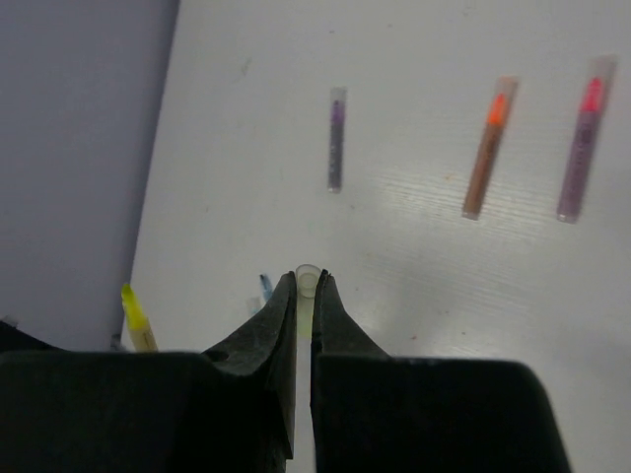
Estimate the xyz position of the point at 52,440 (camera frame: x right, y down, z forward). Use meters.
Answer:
(-0.021, 0.016, 0.030)

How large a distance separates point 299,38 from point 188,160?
281 millimetres

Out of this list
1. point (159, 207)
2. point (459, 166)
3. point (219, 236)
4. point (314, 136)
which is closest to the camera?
point (459, 166)

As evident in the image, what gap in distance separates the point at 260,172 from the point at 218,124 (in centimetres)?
14.2

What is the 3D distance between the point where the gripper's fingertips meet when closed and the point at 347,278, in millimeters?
271

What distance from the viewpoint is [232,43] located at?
59.6cm

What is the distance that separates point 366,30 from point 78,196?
57.9cm

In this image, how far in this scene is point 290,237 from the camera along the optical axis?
479 millimetres

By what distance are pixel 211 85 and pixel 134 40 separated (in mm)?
221

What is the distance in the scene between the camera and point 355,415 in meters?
0.031

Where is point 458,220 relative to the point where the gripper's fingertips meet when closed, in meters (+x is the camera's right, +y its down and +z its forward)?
(0.125, -0.031, 0.193)

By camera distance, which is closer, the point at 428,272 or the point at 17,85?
the point at 428,272

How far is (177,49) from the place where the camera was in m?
0.712

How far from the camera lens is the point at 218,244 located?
576 mm

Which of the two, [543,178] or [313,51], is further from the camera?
[313,51]

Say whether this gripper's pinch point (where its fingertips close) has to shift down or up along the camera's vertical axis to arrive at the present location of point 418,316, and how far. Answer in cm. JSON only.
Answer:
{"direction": "down", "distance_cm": 5.8}

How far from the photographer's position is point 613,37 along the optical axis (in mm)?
277

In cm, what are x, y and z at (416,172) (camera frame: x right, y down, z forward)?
(9.0, -5.9, 37.3)

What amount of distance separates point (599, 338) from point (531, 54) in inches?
8.85

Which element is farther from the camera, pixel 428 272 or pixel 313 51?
pixel 313 51

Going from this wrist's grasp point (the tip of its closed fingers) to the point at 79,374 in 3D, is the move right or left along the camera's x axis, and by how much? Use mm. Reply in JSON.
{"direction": "left", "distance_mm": 16}

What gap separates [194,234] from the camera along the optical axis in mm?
622

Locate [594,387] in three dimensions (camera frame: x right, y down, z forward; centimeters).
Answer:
(19.0, 10.8, 26.9)

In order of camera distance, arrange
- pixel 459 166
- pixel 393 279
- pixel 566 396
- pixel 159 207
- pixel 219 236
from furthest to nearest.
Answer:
pixel 159 207 → pixel 219 236 → pixel 393 279 → pixel 459 166 → pixel 566 396

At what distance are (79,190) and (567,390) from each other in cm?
76.8

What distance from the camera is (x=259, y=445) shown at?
0.063 meters

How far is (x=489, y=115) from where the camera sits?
1.075 ft
